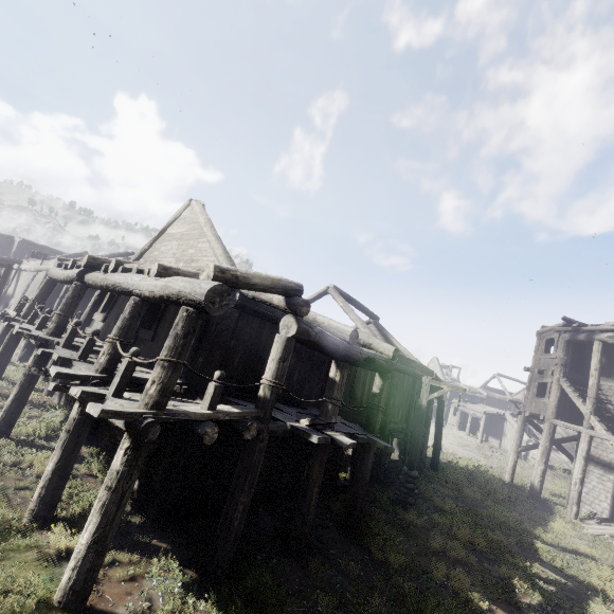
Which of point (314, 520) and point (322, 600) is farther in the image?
point (314, 520)

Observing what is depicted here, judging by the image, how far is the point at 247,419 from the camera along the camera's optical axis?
6666 mm

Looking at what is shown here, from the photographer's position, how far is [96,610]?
502cm

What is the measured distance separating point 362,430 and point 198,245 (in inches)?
312

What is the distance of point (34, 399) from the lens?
13.1 metres

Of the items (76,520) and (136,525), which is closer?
(76,520)

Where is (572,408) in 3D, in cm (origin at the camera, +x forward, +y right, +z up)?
(2048, 1543, -587)

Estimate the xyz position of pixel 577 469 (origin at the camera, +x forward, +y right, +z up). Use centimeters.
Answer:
(1784, 1361, -817)

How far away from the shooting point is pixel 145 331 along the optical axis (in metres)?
11.0

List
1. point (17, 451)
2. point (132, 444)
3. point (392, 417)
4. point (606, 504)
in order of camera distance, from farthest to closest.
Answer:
1. point (606, 504)
2. point (392, 417)
3. point (17, 451)
4. point (132, 444)

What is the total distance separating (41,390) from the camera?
14120mm

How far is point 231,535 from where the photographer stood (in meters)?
6.35

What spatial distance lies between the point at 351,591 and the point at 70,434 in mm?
6418

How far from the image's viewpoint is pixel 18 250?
3177 cm

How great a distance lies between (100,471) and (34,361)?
11.9 feet

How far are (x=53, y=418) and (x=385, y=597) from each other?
417 inches

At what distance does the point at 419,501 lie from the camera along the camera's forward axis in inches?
550

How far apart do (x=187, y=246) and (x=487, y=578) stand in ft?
43.2

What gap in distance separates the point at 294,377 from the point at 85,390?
19.8ft

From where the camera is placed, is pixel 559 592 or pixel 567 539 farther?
pixel 567 539

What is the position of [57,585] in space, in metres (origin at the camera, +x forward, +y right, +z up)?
(4.98, -3.63, -4.05)

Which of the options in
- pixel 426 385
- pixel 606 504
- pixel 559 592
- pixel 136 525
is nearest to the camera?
pixel 136 525

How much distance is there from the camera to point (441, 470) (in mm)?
19728
